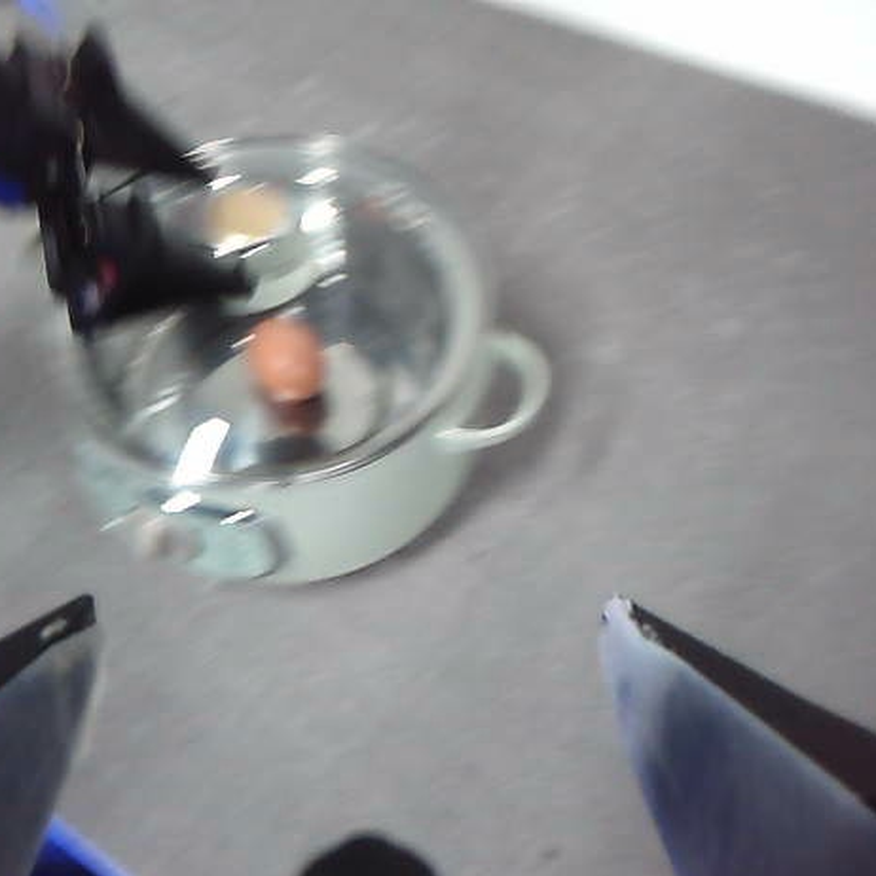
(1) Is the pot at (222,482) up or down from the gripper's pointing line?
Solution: Down.
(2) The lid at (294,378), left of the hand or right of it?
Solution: Left.
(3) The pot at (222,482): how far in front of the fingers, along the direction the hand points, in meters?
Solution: Approx. 0.252 meters.
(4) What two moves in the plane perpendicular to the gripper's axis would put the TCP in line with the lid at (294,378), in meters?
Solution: Left 0.034 meters and down 0.068 meters.
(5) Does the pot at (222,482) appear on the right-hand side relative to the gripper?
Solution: Nope.
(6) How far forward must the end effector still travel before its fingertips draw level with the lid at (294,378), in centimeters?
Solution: Approx. 36.6 centimeters.
